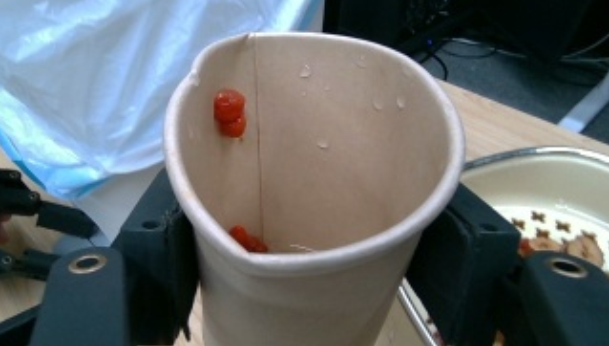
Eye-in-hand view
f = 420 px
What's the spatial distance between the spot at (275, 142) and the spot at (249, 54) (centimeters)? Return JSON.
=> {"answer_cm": 3.3}
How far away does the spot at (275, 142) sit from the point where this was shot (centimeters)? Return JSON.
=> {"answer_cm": 13.6}
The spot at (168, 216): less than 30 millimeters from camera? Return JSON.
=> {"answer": false}
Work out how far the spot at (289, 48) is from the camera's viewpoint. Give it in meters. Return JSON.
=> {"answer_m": 0.113}
